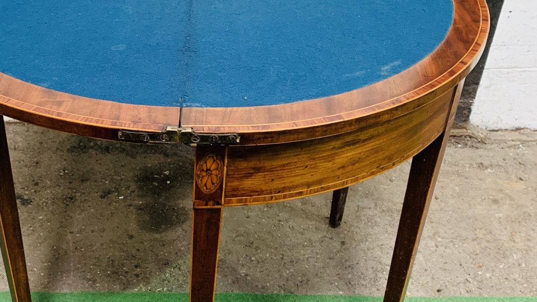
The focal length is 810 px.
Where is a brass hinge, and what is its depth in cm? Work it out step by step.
Location: (178, 137)
Edges: (118, 135), (239, 138)
Apparent span = sqrt((239 - 118)^2 + (138 - 135)^2) = 121 px
Real span ≈ 15.6 cm
Depth = focal length * real span / apparent span = 810 * 15.6 / 121 = 104.4 cm
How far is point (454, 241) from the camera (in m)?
2.018
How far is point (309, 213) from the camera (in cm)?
211.4
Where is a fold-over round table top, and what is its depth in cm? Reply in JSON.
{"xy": [191, 17], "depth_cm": 127.6}
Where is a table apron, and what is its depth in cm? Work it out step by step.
Location: (331, 156)
Edges: (225, 189), (445, 122)
Apparent span = sqrt((445 - 225)^2 + (189 - 122)^2) = 230 px
Real span ≈ 32.7 cm
Depth = focal length * real span / apparent span = 810 * 32.7 / 230 = 115.2 cm
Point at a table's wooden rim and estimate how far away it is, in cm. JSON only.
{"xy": [199, 120], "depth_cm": 105.7}
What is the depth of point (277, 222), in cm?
207.7
